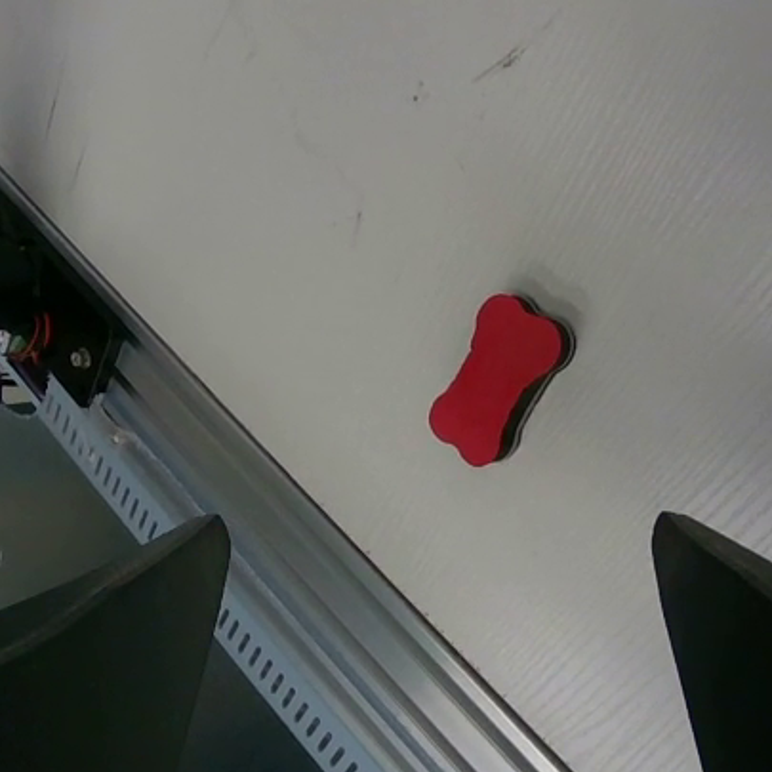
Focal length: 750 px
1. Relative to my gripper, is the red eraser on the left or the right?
right
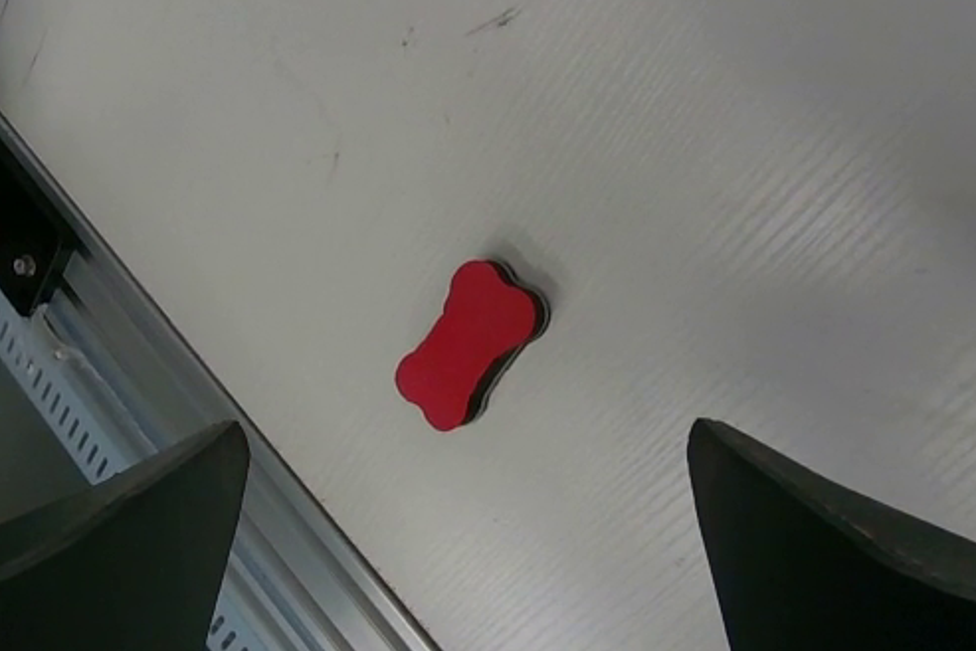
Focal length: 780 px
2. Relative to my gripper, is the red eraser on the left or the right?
right
